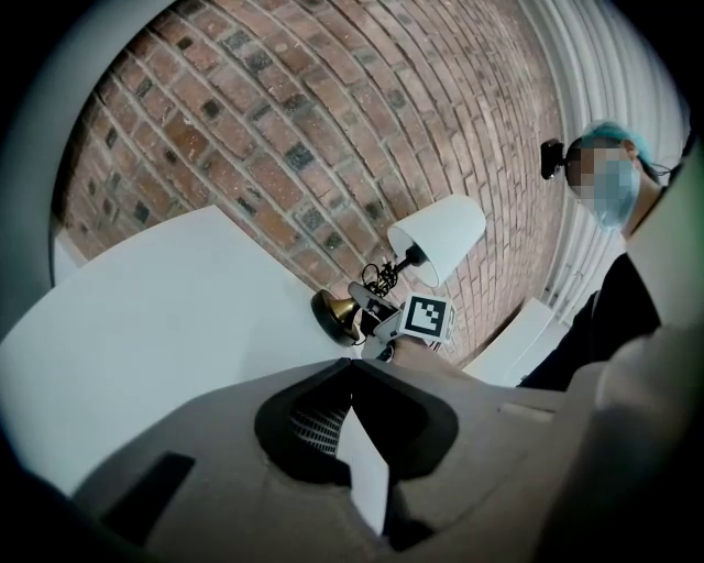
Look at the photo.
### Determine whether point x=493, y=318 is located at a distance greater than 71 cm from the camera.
yes

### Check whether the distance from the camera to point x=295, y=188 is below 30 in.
yes

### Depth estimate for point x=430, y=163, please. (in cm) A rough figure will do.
32 cm

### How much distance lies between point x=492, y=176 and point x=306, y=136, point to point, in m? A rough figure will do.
0.55 m

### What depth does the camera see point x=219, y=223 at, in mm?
219 mm

